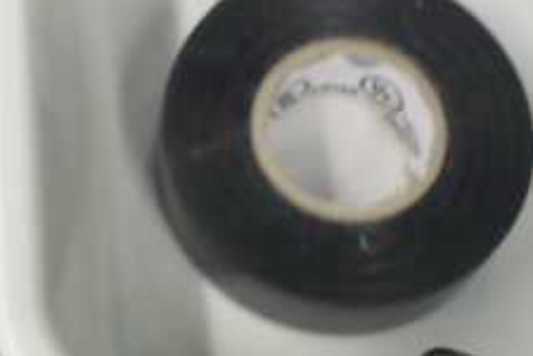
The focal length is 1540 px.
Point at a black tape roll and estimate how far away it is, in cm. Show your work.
Pixel: (368, 36)
Edge pixels: (202, 24), (477, 265)
Size in the image = √((477 − 202)² + (265 − 24)²) = 366 px
Actual size ≈ 6.8 cm
Distance = focal length × actual size / size in the image = 1540 × 6.8 / 366 = 28.6 cm
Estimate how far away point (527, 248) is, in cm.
30.5
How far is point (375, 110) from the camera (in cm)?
30.8
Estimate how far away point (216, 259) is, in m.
0.284
